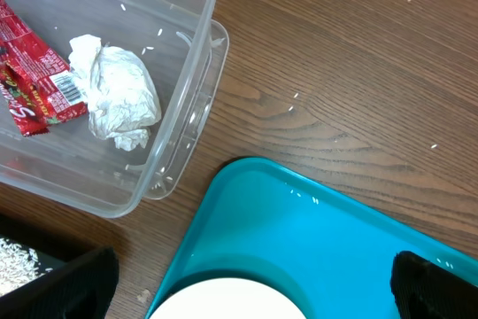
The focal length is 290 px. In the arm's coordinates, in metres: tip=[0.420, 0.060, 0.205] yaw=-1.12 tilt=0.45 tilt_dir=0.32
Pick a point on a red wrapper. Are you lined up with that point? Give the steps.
Red wrapper: pixel (31, 70)
Where the gripper would land: (242, 189)
Error right in the picture ≈ -0.181 m
Error up in the picture ≈ 0.106 m
Picture right, in the arm's axes = (cos(yaw), sin(yaw)) = (cos(-1.12), sin(-1.12)) = (0.436, -0.900)
Picture up, in the arm's axes = (-sin(yaw), cos(yaw)) = (0.900, 0.436)
Move = error right × picture right + error up × picture up = -0.181 × (0.436, -0.900) + 0.106 × (0.900, 0.436) = (0.016, 0.209) m
New position = tip + move = (0.420, 0.060) + (0.016, 0.209) = (0.436, 0.269) m
Distance to move = √(0.016² + 0.209²) = 0.210 m
Lined up (within 0.02 m)? 0.210 ≥ 0.02, so no
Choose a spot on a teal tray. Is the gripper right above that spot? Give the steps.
Teal tray: pixel (281, 233)
Where the gripper would land: (242, 189)
Error right in the picture ≈ 0.042 m
Error up in the picture ≈ -0.046 m
Picture right, in the arm's axes = (cos(yaw), sin(yaw)) = (cos(-1.12), sin(-1.12)) = (0.436, -0.900)
Picture up, in the arm's axes = (-sin(yaw), cos(yaw)) = (0.900, 0.436)
Move = error right × picture right + error up × picture up = 0.042 × (0.436, -0.900) + (-0.046) × (0.900, 0.436) = (-0.023, -0.058) m
New position = tip + move = (0.420, 0.060) + (-0.023, -0.058) = (0.397, 0.002) m
Distance to move = √((-0.023)² + (-0.058)²) = 0.062 m
Lined up (within 0.02 m)? 0.062 ≥ 0.02, so no
